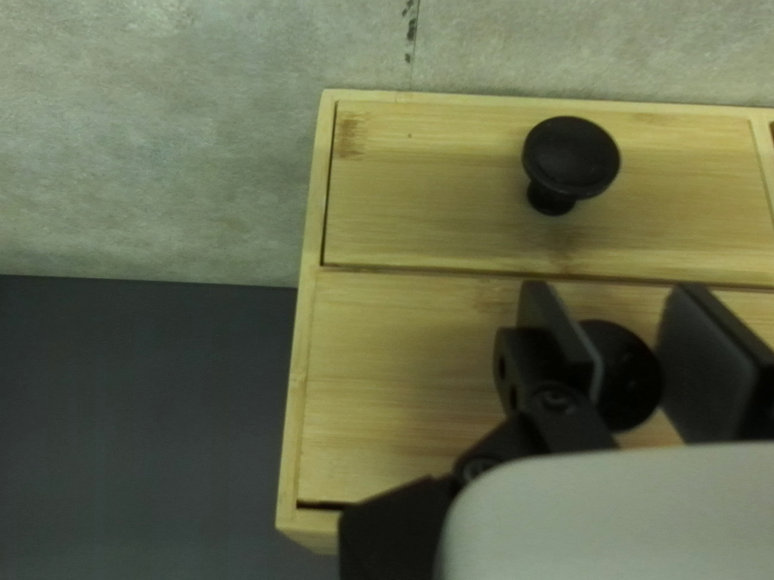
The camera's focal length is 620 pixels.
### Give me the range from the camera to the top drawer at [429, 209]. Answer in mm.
208 mm

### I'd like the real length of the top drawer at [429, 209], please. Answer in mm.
153 mm

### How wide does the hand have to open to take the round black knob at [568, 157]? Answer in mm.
28 mm

